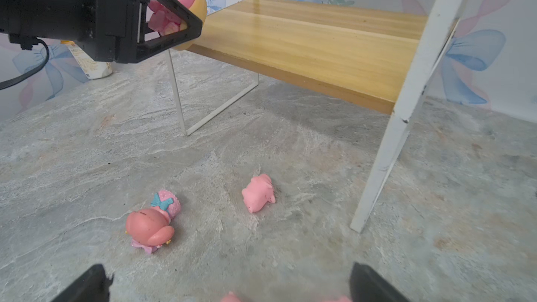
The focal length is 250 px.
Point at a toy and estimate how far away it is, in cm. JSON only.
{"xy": [257, 193], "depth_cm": 30.2}
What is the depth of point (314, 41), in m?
0.279
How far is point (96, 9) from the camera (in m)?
0.174
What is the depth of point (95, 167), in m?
0.397
